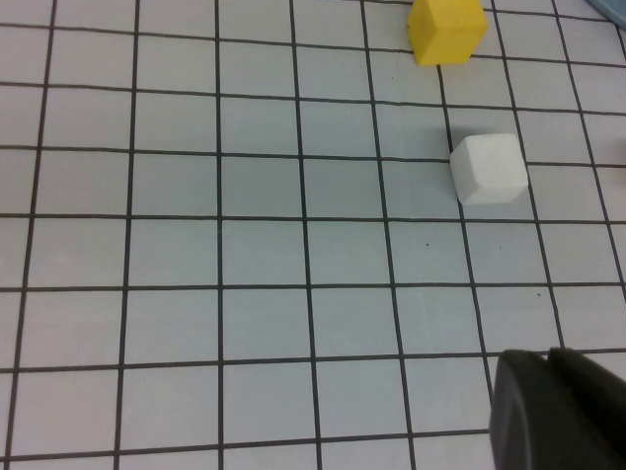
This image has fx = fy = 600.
Work out how far the spot at (497, 187) is from the camera's viewpoint. In inches, please. Roughly is fine. Leave out the unit.
14
How much is the distance from the spot at (278, 420) to the spot at (130, 416)? In inches, please. Roughly is fine. Leave out the unit.
3
Quick one: the spot at (130, 126) nearer the lens than the spot at (378, 53)?
Yes
distance camera the spot at (209, 54)
In inches, please. Roughly is fine. Leave out the unit.
16
